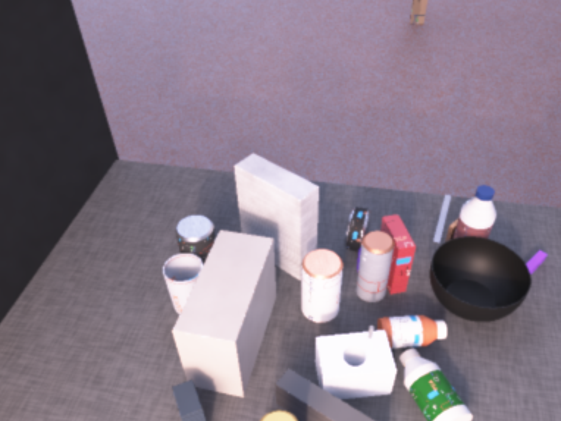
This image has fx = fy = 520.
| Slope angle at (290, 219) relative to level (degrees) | 90 |
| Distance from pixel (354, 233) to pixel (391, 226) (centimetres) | 8.8 |
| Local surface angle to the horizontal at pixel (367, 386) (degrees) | 90 |
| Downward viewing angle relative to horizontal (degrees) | 42 |
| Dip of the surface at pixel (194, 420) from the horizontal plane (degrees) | 90 |
